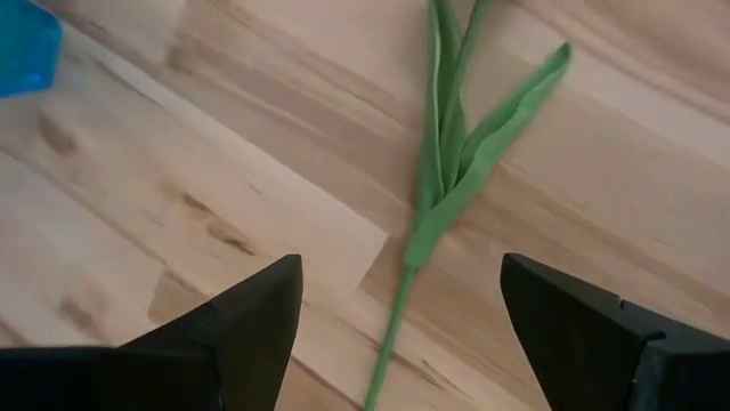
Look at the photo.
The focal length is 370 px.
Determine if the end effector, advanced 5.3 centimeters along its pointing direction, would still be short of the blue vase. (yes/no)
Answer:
yes
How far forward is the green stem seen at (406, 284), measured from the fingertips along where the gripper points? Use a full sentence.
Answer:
The remaining forward travel before the fingers are even with the green stem seen at (406, 284) is 5.4 centimeters.
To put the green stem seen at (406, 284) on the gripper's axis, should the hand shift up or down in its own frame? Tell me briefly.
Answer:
You'd move down.
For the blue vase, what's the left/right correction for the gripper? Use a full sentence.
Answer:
With respect to the gripper tips, the lateral displacement of the blue vase is 18.8 centimeters to the left.
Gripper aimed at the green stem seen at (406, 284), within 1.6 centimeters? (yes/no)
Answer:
no
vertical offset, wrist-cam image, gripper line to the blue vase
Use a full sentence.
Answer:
The TCP, moving up or down in the tool frame to center on the blue vase, needs to go 7.7 centimeters up.
